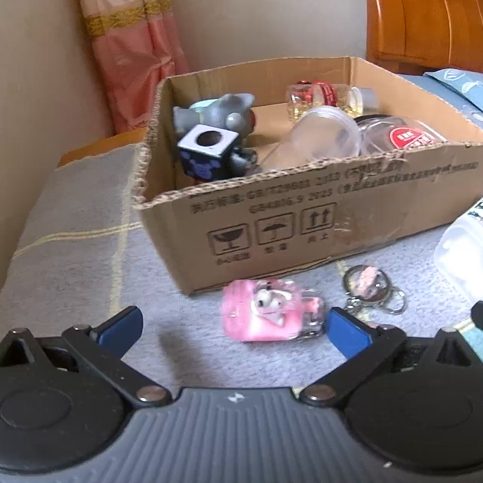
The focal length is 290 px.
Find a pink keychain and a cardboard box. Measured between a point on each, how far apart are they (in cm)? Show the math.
Pink keychain: at (258, 310), depth ≈ 13.4 cm
Cardboard box: at (278, 221), depth ≈ 14.3 cm
Difference across the image ≈ 4.4 cm
Depth difference = 14.3 - 13.4 = 0.9 cm
Total distance = √(difference across the image² + depth difference²) = √(4.4² + 0.9²) = 4.5 cm
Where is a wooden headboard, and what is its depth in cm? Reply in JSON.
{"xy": [442, 41], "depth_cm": 67.5}
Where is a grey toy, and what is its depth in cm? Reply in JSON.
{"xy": [231, 112], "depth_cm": 22.0}
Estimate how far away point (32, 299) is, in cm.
18.2
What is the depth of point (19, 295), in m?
0.19
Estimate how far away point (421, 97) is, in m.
0.21
